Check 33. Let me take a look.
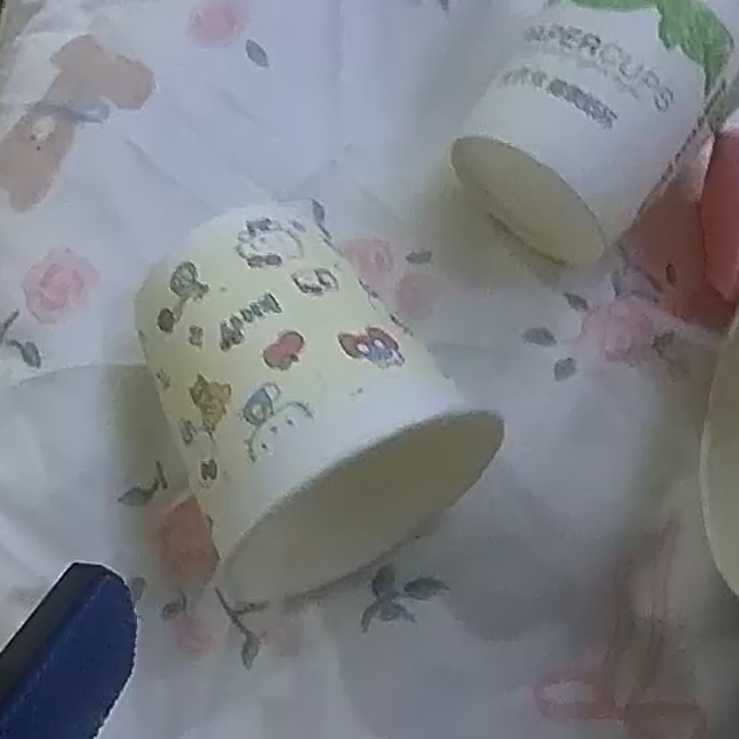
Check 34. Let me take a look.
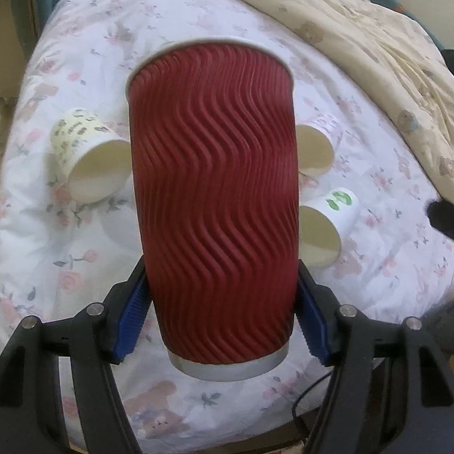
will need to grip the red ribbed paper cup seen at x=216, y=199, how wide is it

Roughly 63 mm.

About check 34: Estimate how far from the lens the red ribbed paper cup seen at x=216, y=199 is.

Roughly 77 mm.

